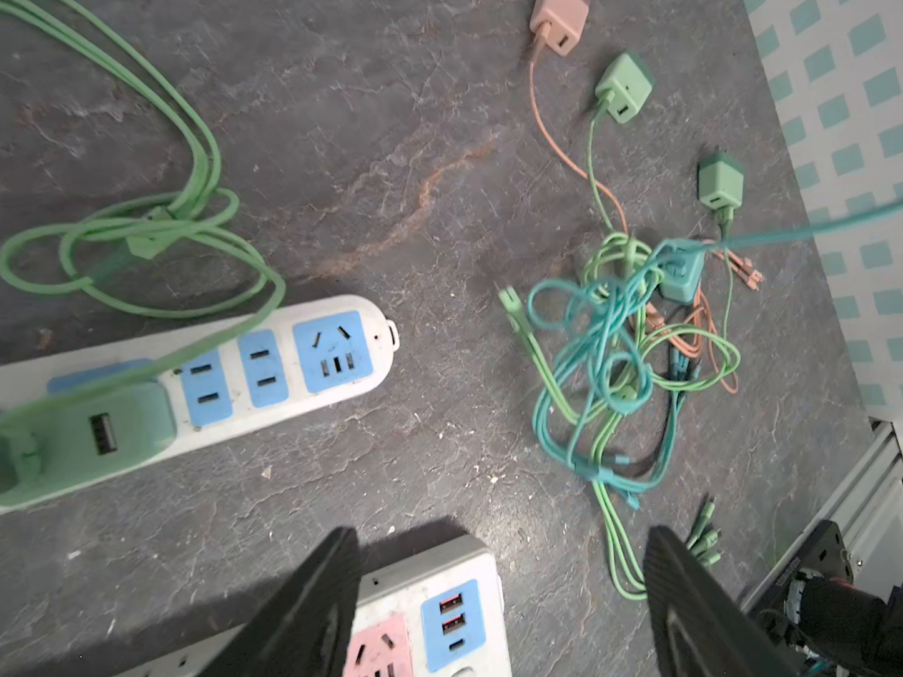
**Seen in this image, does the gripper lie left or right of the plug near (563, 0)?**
Left

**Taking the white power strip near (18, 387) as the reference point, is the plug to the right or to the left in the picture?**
Right

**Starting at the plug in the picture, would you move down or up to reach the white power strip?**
Down

